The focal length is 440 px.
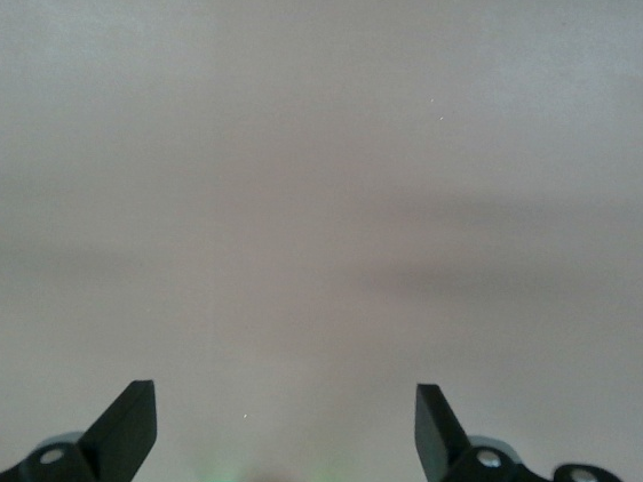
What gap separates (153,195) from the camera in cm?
52.8

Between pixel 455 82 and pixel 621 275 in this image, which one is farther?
pixel 621 275

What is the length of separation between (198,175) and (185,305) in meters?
0.17

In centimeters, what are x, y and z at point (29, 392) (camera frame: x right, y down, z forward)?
(-40.3, 20.9, 60.7)

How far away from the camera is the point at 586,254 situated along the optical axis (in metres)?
0.57

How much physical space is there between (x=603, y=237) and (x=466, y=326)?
20.8 cm

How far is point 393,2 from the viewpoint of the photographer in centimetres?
47.2

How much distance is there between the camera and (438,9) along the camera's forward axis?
476 millimetres

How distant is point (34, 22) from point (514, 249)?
0.62 meters

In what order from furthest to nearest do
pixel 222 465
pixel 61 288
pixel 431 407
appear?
pixel 222 465, pixel 61 288, pixel 431 407

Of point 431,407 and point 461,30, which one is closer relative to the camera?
point 431,407

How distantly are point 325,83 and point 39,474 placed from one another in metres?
0.46

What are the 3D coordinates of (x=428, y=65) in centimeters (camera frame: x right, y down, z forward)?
(12.1, -19.8, 49.4)

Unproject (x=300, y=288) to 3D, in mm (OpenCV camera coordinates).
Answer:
(-27, 61, 573)

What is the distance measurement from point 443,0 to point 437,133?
142mm

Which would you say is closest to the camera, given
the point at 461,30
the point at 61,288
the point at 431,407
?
the point at 431,407

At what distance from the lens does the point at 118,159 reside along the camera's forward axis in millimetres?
513

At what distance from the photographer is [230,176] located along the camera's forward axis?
0.52m

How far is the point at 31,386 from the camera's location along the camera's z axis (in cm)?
60.4

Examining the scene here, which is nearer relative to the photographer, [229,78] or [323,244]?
[229,78]

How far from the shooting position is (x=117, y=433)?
0.400ft

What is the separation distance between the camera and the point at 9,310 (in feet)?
1.86

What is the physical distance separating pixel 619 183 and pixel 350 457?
524 millimetres
